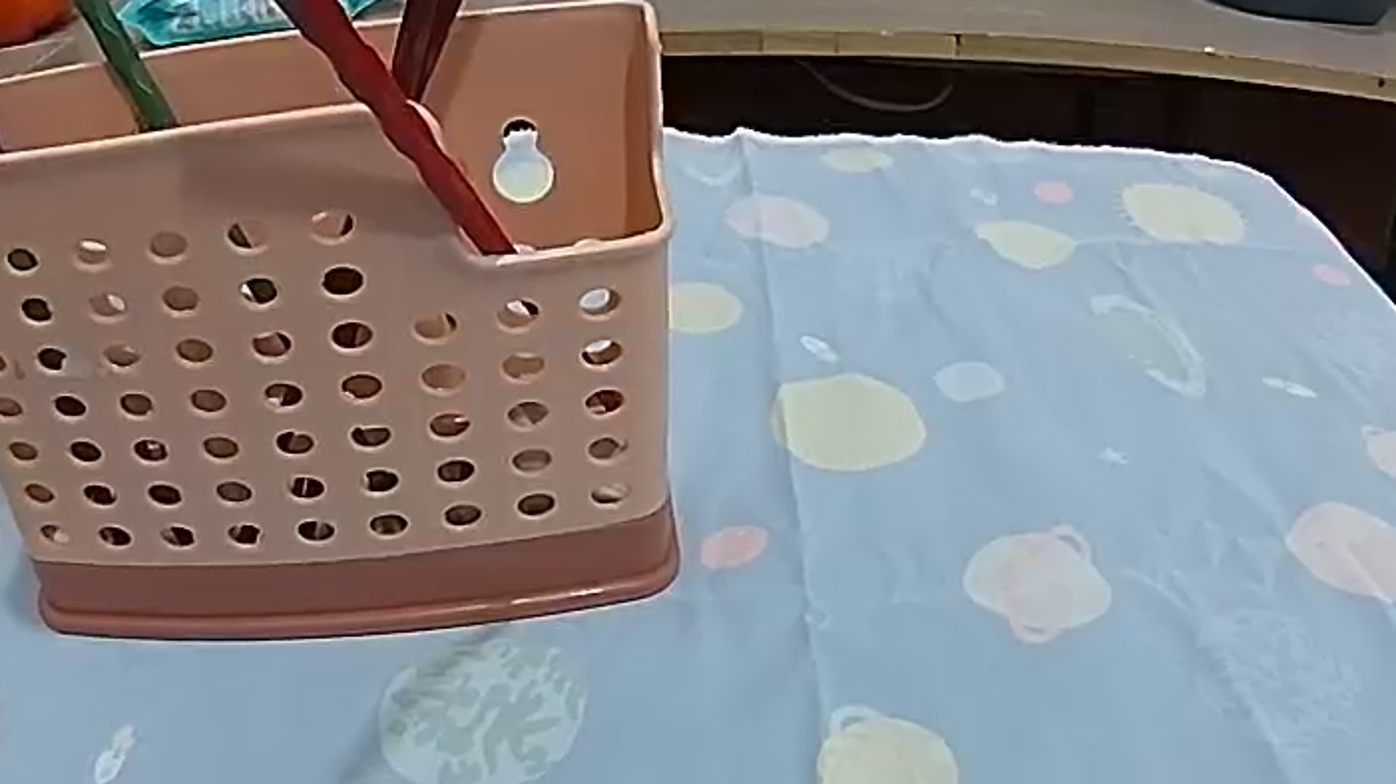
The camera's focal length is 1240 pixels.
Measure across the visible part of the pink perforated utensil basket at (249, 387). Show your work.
Real size ≈ 15.9 cm
Opposite edges: (259, 39), (327, 634)
Size in the image = √((327 - 259)² + (634 - 39)²) = 599 px
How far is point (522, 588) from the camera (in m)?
0.331
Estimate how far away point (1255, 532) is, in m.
0.327
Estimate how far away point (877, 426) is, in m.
0.385
